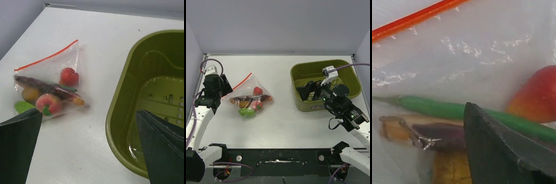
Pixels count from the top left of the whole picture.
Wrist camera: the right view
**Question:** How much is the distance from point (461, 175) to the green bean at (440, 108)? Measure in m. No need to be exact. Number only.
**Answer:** 0.07

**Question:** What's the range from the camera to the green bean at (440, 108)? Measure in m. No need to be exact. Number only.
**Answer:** 0.31

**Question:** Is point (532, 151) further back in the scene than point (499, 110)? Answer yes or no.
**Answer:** No.

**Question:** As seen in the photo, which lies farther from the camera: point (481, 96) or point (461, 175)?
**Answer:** point (481, 96)

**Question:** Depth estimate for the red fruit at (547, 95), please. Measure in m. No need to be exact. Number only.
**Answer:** 0.32

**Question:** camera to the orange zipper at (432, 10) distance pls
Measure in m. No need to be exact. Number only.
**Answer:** 0.32

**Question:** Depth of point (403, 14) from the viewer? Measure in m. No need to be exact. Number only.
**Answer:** 0.32

